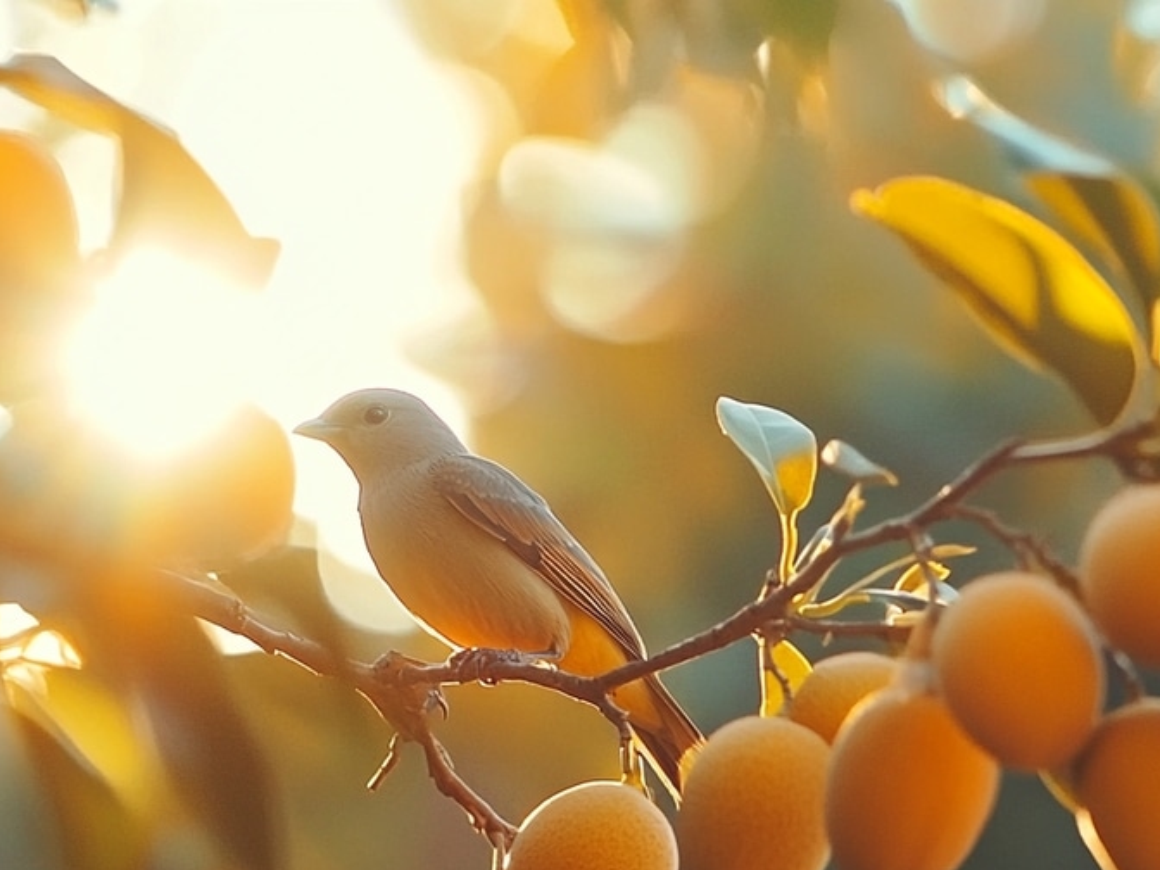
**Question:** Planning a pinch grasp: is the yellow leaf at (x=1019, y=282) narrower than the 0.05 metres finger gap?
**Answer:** yes

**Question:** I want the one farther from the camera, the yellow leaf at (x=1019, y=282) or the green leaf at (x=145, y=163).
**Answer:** the yellow leaf

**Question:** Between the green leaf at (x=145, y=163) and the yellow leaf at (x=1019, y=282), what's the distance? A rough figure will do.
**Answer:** about 0.25 metres

